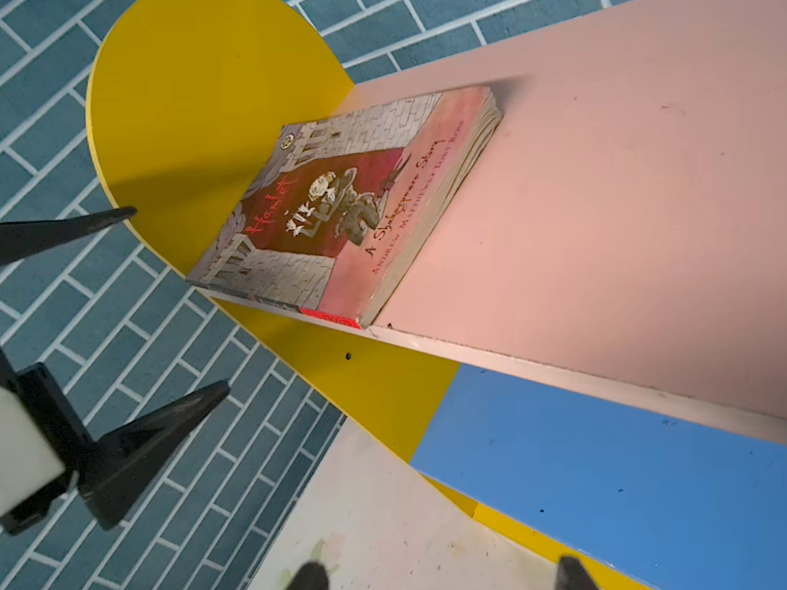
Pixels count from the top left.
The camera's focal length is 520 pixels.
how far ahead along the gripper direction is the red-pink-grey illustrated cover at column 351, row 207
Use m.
Around 0.197 metres.
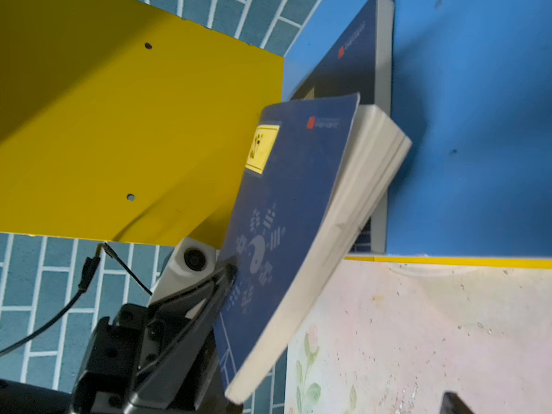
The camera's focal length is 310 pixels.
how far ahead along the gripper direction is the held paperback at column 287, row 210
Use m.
Around 0.075 metres.
